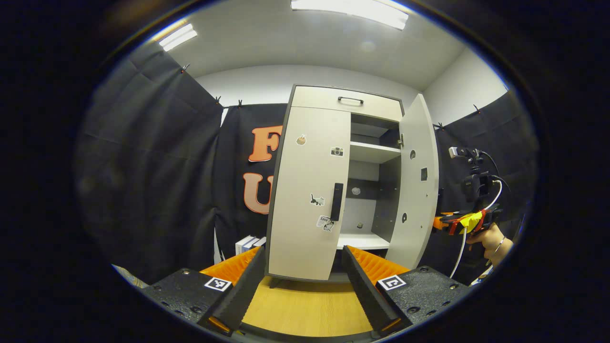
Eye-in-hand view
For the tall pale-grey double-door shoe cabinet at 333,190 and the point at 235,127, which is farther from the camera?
The point at 235,127
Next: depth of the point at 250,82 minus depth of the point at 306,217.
Roughly 113.2 centimetres
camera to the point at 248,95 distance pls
Roughly 160.4 centimetres
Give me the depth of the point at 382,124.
Roughly 60.9 centimetres
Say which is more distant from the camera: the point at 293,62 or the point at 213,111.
The point at 293,62
